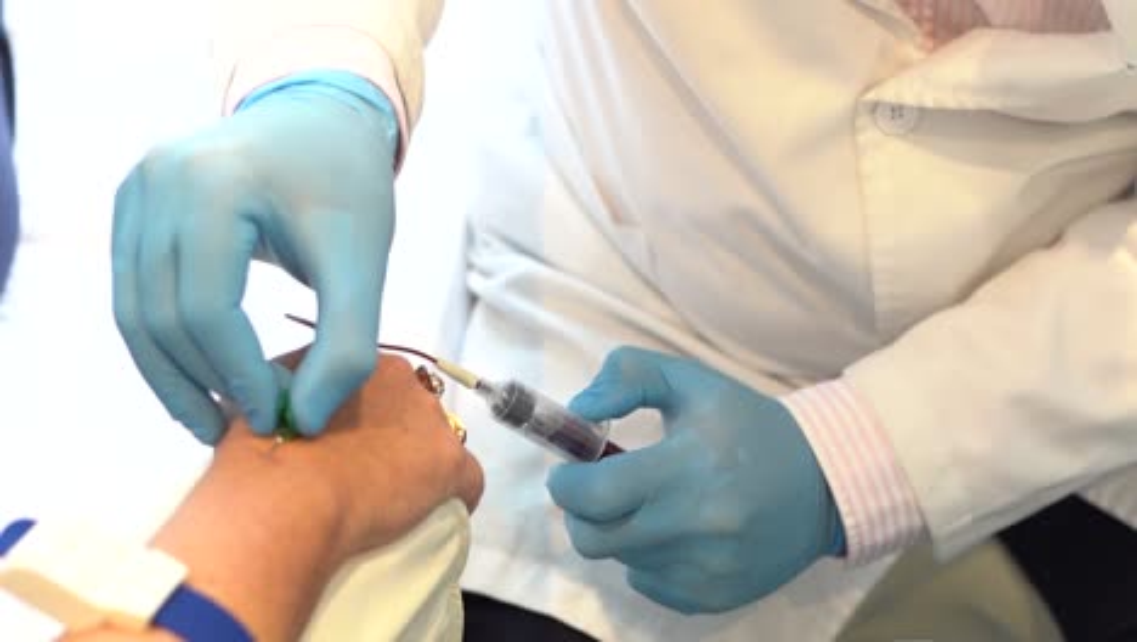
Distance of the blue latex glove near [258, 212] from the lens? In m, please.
0.906
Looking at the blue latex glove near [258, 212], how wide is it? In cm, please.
11.9
